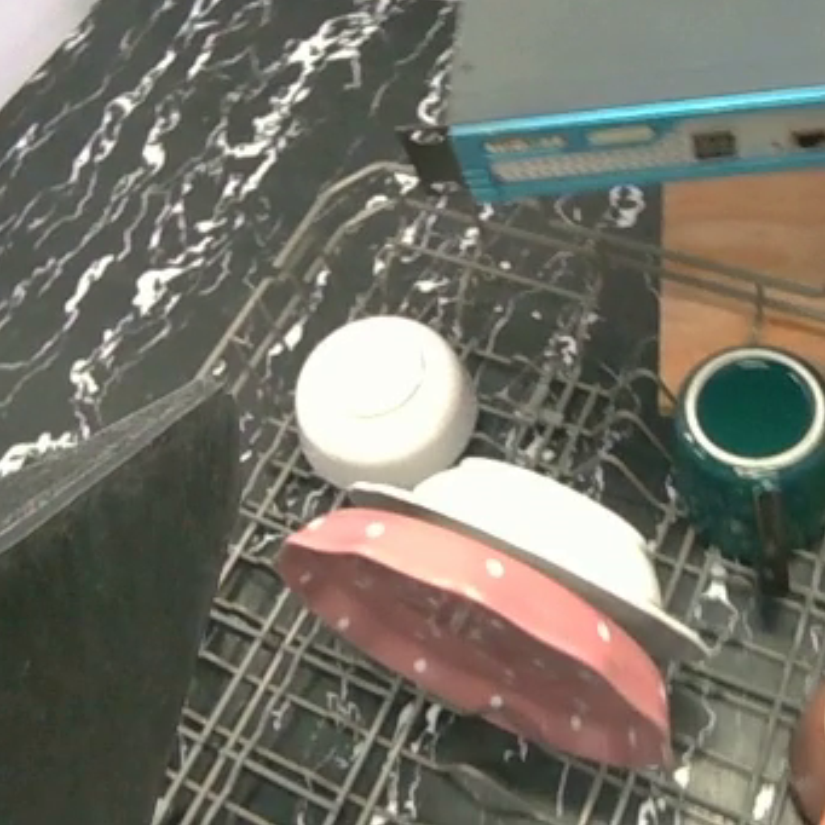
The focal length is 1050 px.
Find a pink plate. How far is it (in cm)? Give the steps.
Position in the image: (482, 625)
Opposite edges: (292, 537), (668, 725)
Apparent size = √((668 - 292)² + (725 - 537)²) = 420 px
Physical size ≈ 17.0 cm
Distance from the camera = focal length · physical size / apparent size = 1050 · 17.0 / 420 = 42.5 cm
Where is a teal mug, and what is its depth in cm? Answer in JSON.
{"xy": [751, 472], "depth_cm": 50.7}
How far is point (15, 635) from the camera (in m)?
0.086
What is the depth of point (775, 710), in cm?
52.2
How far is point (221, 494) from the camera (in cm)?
14.0
